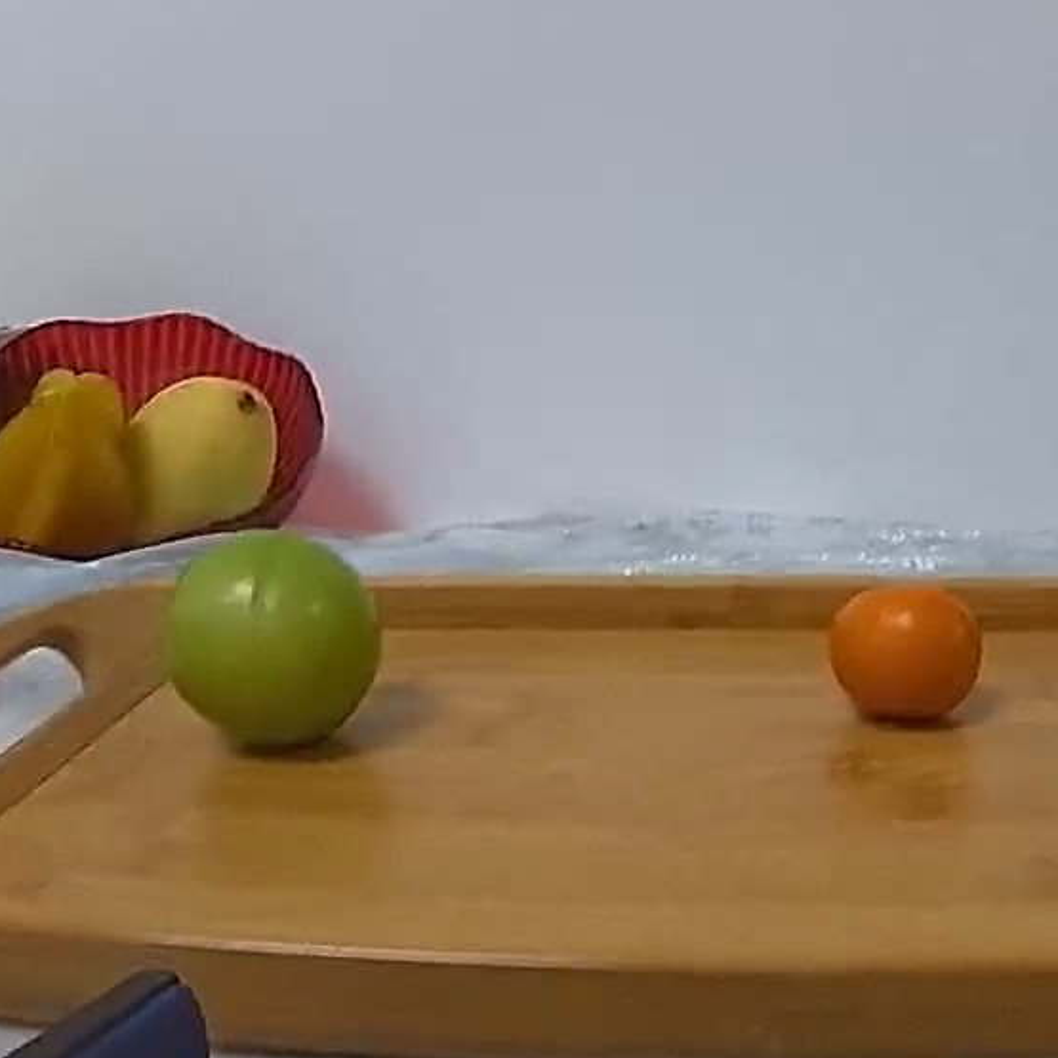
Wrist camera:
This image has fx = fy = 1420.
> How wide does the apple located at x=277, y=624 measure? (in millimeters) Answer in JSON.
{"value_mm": 59}
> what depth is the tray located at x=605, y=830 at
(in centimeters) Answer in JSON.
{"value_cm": 33.7}
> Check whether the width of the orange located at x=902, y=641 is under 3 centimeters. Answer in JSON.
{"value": false}
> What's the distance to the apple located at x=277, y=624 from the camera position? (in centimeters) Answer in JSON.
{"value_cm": 36.6}
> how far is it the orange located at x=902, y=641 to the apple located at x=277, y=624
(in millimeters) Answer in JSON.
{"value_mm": 167}
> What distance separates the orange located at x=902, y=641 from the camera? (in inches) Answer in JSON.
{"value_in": 15.0}
